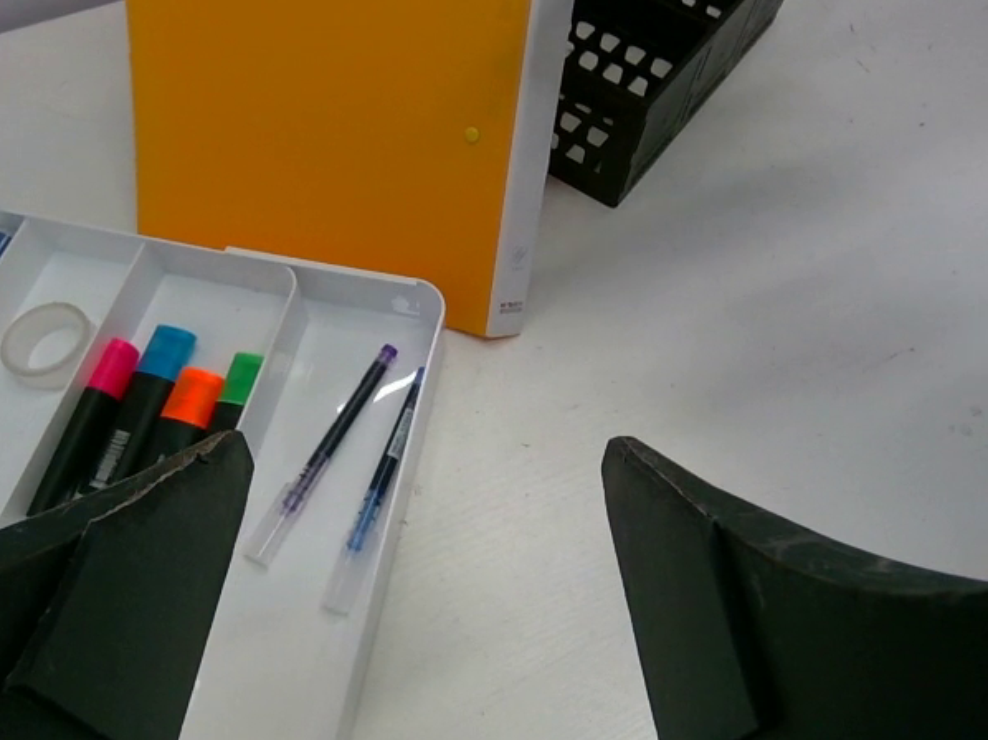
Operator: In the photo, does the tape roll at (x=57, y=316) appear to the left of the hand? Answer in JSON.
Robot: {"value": true}
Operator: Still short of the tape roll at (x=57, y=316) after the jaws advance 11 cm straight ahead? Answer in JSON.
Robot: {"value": true}
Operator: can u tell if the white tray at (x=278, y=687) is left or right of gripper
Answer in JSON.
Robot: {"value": "left"}
